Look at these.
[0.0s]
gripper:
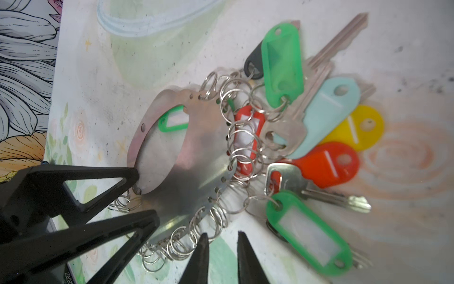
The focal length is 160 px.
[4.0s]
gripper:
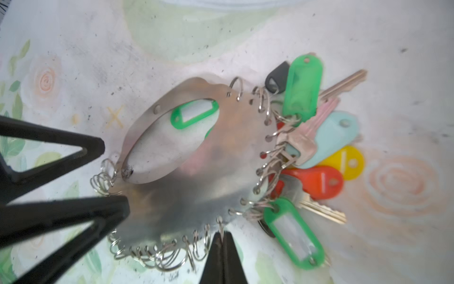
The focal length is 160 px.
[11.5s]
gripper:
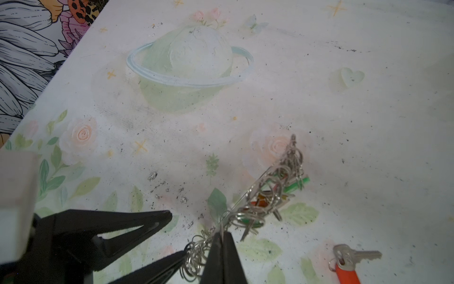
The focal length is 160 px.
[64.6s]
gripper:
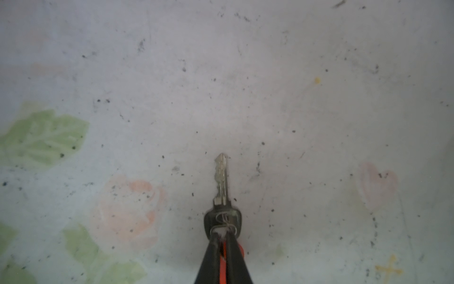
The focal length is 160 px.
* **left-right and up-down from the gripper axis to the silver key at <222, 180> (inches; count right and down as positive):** (+0.1, -0.9)
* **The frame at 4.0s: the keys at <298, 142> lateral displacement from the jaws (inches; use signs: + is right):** +2.3
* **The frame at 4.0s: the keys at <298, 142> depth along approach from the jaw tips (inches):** 1.8
